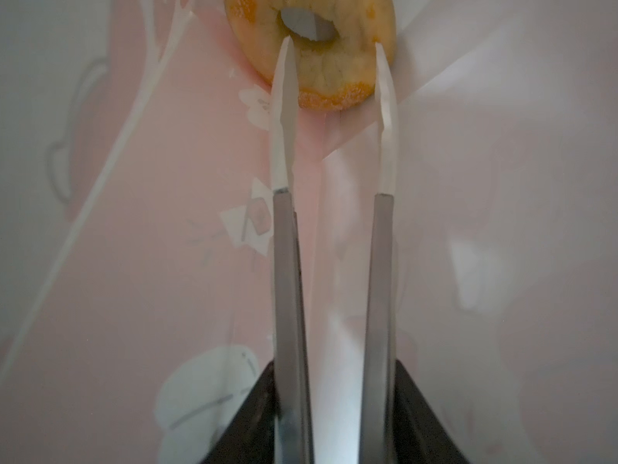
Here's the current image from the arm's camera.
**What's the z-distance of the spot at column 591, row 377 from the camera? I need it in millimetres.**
The spot at column 591, row 377 sits about 90 mm away.

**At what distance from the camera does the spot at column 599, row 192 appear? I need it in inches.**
3.5 in or so.

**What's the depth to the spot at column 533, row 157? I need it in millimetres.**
Depth: 103 mm.

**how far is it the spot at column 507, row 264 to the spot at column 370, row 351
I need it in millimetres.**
About 78 mm.

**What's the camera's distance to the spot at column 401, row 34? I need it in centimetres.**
Around 15.7 cm.

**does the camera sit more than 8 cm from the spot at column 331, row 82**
Yes

